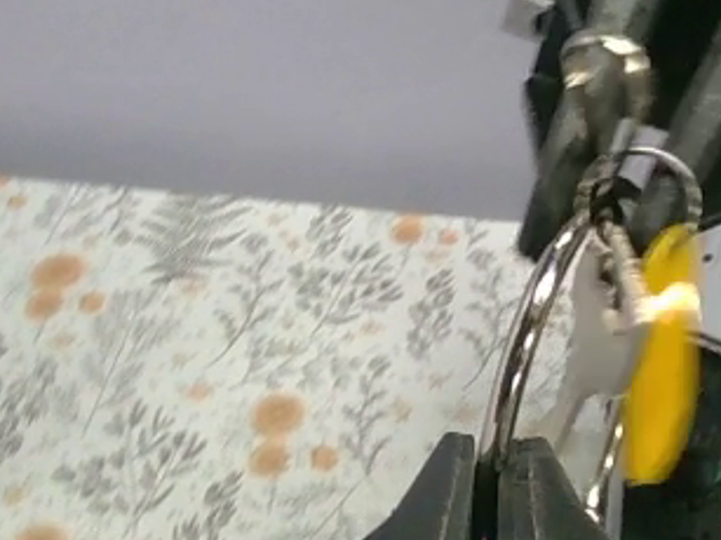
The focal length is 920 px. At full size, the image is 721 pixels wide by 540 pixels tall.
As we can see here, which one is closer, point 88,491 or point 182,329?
point 88,491

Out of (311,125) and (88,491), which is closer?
(88,491)

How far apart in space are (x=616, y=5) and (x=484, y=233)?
68.4 cm

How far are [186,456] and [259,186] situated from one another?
1.148 feet

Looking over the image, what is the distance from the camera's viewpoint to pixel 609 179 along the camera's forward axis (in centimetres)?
13.5

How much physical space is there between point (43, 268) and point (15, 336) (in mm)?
81

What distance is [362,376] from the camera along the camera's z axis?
712mm

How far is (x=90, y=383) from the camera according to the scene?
73.6cm

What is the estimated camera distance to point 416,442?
0.660 metres

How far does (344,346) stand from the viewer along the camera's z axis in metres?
0.738

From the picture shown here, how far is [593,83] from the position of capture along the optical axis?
0.137 meters

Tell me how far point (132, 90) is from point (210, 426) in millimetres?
367

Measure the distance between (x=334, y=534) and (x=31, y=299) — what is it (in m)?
0.360

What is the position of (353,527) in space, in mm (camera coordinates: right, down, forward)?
(-4, 174, 613)

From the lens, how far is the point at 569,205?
0.139 meters

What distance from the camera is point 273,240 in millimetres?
842

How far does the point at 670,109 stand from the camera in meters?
0.198

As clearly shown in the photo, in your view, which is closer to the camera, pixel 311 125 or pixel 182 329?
pixel 182 329

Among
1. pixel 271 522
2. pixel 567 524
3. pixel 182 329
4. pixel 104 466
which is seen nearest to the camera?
pixel 567 524

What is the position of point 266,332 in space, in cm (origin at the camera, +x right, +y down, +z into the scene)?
(-7.3, 5.1, 75.8)

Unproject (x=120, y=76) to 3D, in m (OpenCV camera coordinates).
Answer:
(-0.215, -0.176, 0.897)

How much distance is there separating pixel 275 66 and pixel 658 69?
0.682 m

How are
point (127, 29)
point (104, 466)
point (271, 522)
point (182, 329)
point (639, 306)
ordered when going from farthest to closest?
point (127, 29) > point (182, 329) > point (104, 466) > point (271, 522) > point (639, 306)
